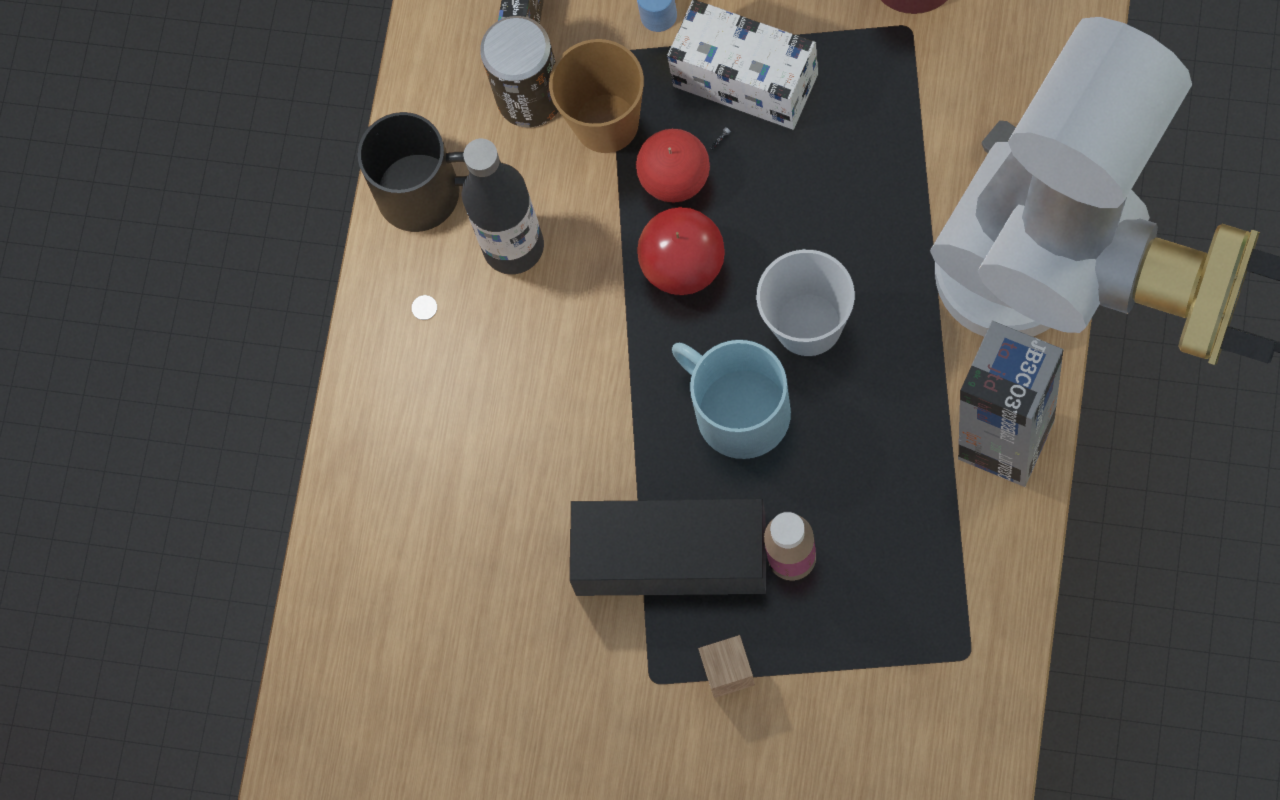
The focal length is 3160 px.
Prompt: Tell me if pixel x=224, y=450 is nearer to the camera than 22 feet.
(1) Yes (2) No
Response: (1)

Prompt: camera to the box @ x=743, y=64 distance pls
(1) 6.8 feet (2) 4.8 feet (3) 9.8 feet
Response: (3)

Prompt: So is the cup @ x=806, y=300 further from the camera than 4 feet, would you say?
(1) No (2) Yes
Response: (2)

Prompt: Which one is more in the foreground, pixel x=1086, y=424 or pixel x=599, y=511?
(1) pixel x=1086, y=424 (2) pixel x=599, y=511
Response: (2)

